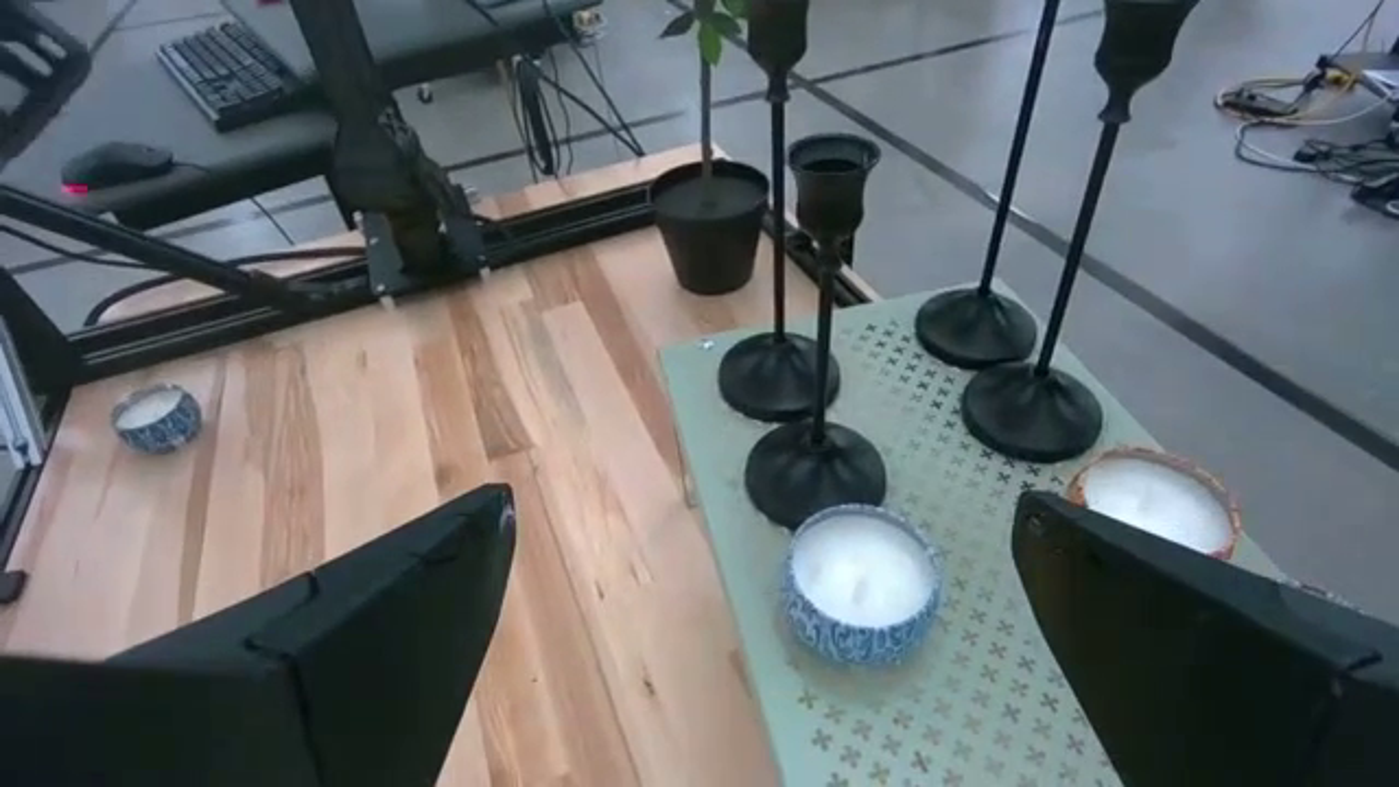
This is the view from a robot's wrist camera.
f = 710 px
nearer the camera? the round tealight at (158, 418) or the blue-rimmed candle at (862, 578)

The blue-rimmed candle.

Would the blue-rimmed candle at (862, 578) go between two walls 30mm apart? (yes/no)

No.

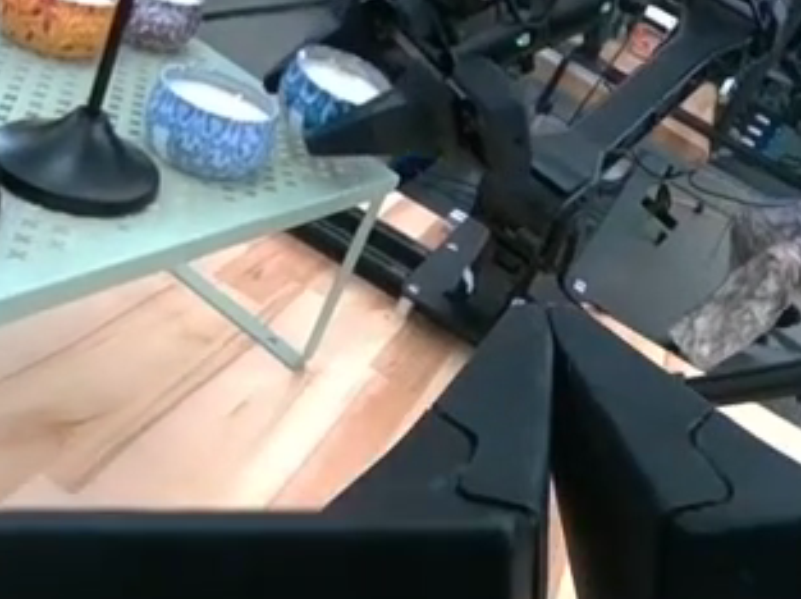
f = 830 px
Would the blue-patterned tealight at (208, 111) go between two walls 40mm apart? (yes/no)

No.

